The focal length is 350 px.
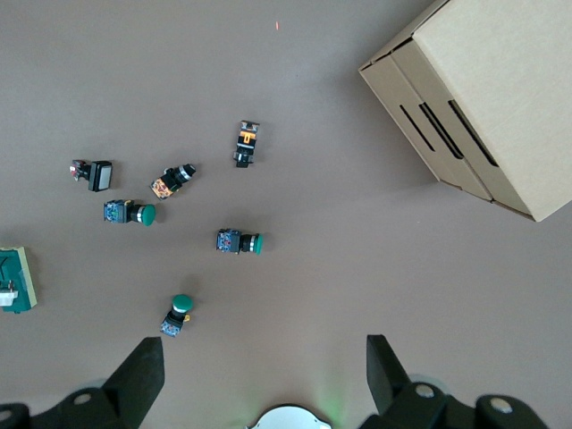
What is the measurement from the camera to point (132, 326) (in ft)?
2.246

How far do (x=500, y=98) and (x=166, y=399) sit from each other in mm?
798

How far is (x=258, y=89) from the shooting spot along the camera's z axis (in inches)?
22.32

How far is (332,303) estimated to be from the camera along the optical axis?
67.7cm

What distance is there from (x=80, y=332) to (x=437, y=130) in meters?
0.738

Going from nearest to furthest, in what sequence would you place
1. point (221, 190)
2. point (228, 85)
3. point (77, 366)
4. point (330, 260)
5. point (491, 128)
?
point (491, 128) → point (228, 85) → point (221, 190) → point (330, 260) → point (77, 366)

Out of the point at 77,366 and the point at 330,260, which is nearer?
the point at 330,260

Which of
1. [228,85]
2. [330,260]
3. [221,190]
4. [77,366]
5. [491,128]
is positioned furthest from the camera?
[77,366]

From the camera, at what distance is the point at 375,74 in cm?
49.9

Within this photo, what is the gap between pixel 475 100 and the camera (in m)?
0.336

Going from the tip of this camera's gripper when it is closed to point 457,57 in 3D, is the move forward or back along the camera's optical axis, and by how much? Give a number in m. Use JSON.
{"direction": "forward", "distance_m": 0.161}

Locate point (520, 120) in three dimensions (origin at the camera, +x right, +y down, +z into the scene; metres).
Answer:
(0.232, -0.095, 0.341)

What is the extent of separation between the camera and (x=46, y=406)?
2.405 ft

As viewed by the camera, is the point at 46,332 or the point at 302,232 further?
the point at 46,332

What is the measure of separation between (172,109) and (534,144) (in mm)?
508

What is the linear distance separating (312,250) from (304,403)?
1.161 ft

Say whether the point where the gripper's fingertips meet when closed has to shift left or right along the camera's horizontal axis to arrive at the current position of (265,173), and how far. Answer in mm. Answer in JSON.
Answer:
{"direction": "left", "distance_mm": 28}

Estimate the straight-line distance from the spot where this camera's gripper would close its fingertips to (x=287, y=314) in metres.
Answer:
0.535

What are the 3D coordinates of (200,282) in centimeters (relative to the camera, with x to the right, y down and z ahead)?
(-16.7, 12.8, 66.1)

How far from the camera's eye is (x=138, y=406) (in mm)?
124

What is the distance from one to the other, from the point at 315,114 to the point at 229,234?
9.94 inches

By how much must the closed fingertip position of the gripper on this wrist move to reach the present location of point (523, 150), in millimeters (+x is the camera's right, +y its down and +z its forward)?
(251, -126, 186)

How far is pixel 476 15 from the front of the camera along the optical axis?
0.316 m

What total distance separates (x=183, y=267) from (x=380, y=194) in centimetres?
38.8

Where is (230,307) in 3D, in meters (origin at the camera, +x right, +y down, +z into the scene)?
(-0.113, 0.178, 0.676)

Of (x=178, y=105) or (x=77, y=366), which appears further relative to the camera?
(x=77, y=366)

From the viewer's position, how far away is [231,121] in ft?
1.904
